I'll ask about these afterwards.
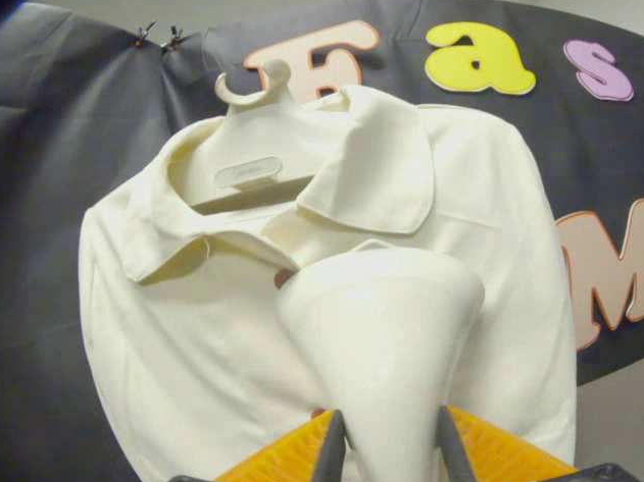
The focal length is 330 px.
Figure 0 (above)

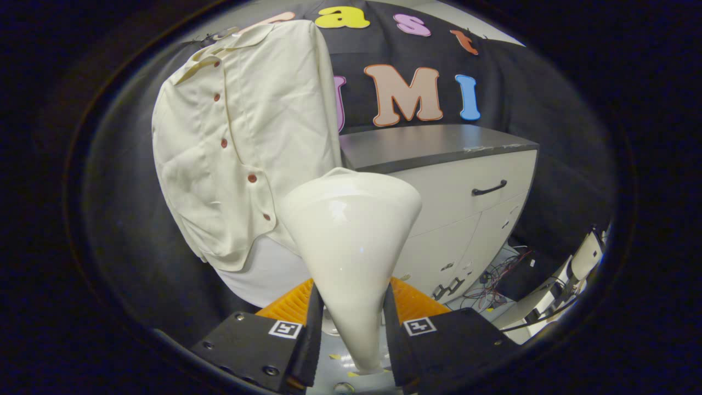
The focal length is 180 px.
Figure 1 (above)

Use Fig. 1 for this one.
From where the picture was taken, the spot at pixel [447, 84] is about 497 mm away.
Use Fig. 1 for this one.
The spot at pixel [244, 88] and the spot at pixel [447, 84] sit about 752 mm from each other.
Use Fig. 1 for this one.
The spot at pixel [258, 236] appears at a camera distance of 266 mm.
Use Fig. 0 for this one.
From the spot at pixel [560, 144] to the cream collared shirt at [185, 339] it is 675 mm.
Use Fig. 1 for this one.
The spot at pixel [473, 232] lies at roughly 304 mm from the camera.
